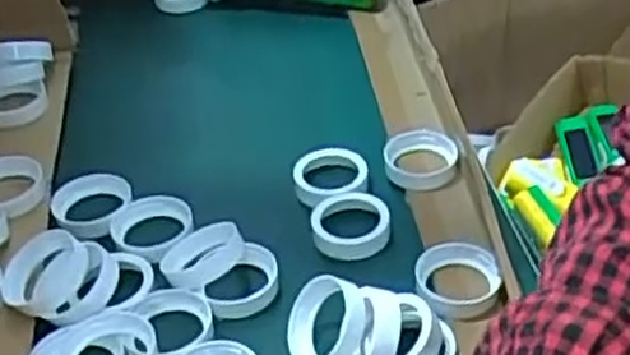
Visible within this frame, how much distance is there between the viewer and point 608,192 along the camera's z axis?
0.409m

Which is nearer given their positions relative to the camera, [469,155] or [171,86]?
[469,155]

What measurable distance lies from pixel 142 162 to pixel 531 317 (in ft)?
2.250

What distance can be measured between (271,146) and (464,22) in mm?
327

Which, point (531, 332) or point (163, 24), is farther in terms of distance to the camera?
point (163, 24)

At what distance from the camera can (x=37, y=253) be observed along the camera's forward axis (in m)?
0.603

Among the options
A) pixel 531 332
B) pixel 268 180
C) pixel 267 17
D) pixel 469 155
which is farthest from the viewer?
pixel 268 180

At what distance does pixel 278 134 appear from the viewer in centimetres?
99.3

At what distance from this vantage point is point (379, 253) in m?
0.614

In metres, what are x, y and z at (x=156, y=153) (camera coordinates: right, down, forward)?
(-0.166, -0.025, 0.990)

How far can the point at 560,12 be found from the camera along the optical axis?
46.86 inches

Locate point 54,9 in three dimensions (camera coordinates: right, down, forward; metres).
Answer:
(-0.215, -0.140, 0.783)

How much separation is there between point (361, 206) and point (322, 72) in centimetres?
32.5

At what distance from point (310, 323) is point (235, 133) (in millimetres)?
453

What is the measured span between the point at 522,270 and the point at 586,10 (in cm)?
68.7

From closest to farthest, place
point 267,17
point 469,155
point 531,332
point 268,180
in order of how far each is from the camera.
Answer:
point 531,332, point 469,155, point 267,17, point 268,180

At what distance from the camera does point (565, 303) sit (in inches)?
13.74

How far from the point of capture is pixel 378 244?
61.0 centimetres

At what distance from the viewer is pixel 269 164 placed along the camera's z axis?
1.016m

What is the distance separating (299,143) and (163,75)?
0.181 meters

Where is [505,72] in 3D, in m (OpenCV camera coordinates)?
(0.254, -0.140, 1.181)

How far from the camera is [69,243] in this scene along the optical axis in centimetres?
59.8
